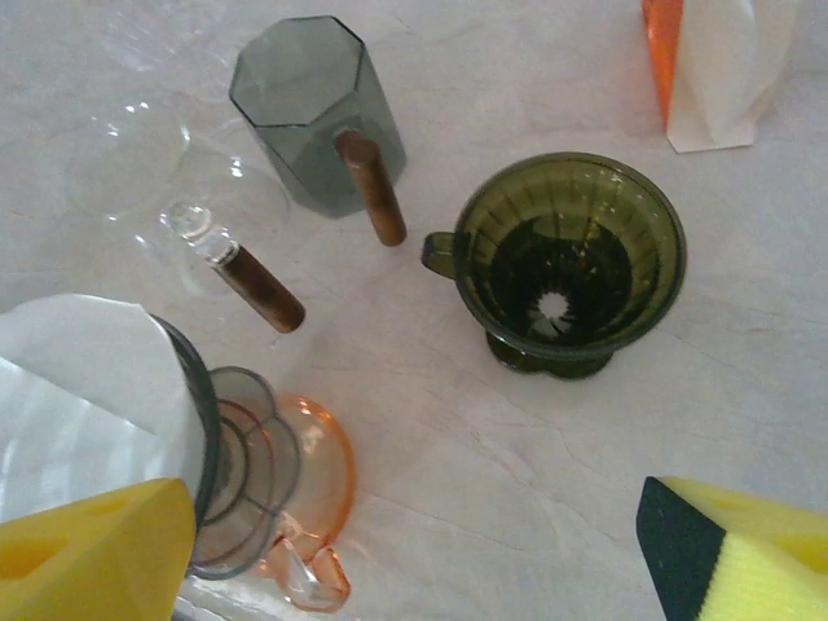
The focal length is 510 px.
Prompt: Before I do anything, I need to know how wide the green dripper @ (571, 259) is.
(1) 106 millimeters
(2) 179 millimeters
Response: 1

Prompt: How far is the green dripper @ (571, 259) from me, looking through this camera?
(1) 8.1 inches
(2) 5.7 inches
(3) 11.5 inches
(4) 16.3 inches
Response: 3

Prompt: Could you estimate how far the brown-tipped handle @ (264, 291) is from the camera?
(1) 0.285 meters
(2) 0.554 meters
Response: 1

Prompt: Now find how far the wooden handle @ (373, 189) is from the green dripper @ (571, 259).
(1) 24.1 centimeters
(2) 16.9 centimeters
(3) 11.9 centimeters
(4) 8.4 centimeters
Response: 3

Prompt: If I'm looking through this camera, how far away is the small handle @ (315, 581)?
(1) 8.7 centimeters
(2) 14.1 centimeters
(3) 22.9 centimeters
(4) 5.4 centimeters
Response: 3

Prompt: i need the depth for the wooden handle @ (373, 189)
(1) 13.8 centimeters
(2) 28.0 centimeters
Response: 2

